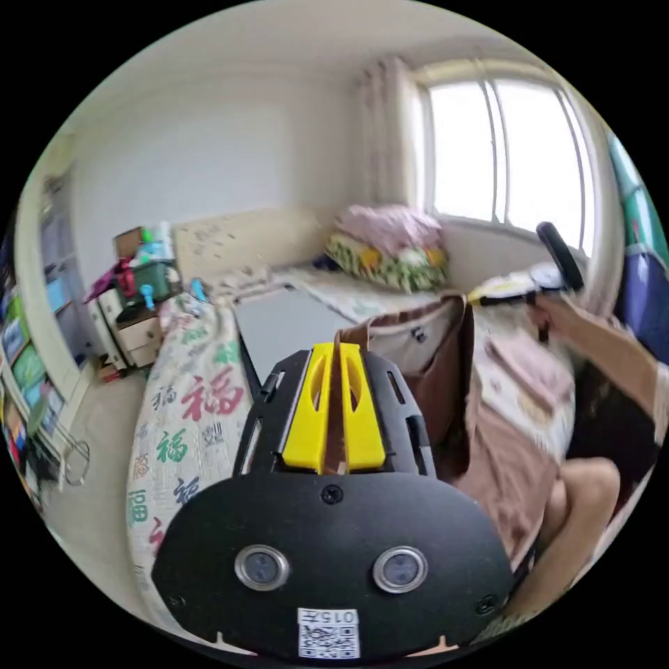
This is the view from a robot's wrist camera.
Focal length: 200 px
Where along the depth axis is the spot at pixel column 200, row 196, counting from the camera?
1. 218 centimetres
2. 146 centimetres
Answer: 2.
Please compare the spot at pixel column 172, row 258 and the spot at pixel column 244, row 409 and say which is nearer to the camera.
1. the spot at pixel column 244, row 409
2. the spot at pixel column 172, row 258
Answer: 1.
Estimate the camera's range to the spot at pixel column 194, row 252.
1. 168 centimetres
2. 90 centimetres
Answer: 1.
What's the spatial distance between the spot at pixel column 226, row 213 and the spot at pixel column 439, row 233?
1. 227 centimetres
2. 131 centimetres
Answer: 1.
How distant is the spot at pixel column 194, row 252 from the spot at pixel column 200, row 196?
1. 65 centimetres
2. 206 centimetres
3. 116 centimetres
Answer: 1.
